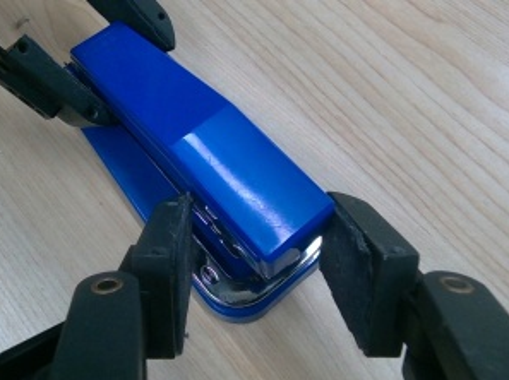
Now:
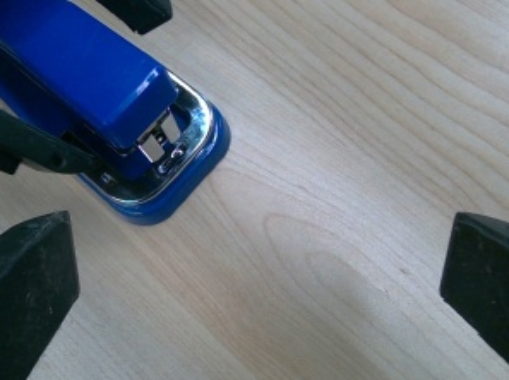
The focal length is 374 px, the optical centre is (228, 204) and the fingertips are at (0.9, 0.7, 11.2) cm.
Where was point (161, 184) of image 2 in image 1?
[264, 289]
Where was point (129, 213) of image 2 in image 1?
[223, 309]
